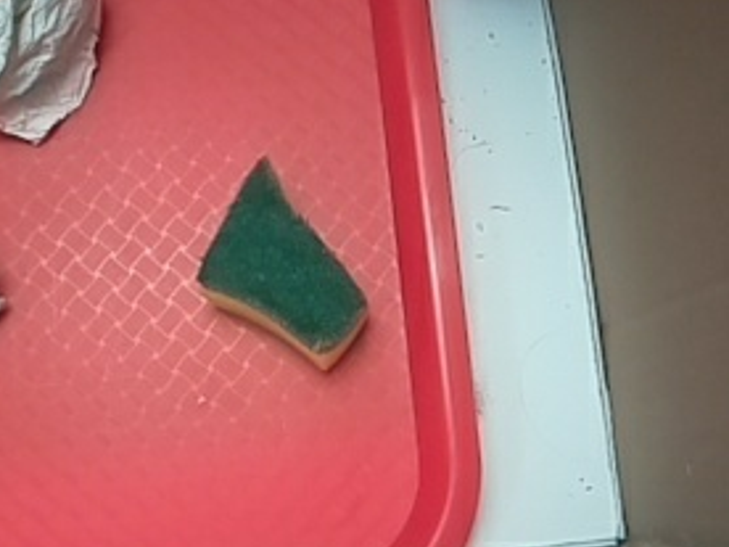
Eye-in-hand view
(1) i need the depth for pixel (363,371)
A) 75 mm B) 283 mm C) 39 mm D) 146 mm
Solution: B
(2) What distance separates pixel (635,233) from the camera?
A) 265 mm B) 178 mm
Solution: A
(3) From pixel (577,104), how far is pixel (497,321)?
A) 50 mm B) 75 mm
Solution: B
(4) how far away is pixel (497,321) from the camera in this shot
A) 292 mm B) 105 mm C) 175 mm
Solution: A
